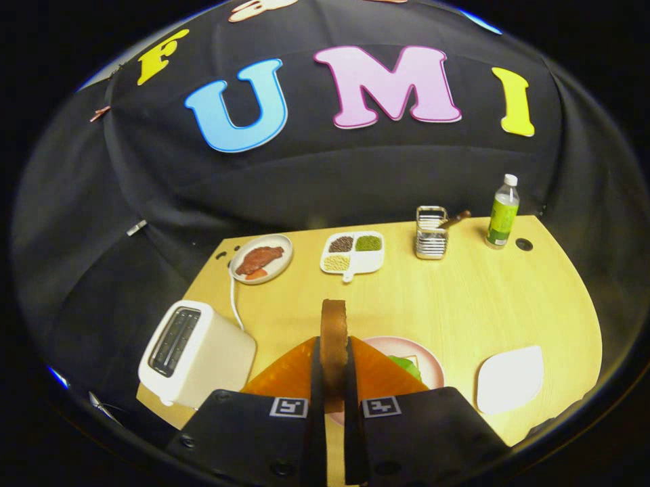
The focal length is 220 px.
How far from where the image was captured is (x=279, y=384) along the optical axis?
8.2 centimetres

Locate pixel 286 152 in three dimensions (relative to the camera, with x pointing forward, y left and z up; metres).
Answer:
(0.569, 0.109, 0.293)

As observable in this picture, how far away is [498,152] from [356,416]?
745 mm

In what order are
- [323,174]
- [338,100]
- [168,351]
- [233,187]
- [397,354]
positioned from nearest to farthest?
[168,351]
[397,354]
[338,100]
[323,174]
[233,187]

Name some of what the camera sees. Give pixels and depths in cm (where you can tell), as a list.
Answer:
- white toaster (195, 353): 23.0 cm
- wire rack (431, 233)
- white tray (510, 379)
- pink plate (428, 362): 27.7 cm
- green-labelled bottle (502, 213): 37.9 cm

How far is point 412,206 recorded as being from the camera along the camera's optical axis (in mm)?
640

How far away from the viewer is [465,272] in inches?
16.46

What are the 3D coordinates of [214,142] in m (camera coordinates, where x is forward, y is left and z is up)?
(0.552, 0.339, 0.356)

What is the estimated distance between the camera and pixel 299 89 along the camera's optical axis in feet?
1.40

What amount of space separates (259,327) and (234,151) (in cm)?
55.7

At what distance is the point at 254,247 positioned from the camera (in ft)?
2.24

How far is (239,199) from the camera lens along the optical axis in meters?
0.70

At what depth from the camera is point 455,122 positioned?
426 millimetres

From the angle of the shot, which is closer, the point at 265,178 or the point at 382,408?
the point at 382,408

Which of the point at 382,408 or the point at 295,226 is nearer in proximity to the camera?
the point at 382,408

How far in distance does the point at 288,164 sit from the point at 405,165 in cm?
32.7

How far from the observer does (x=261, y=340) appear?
1.304 feet

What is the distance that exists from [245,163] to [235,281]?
1.316 feet
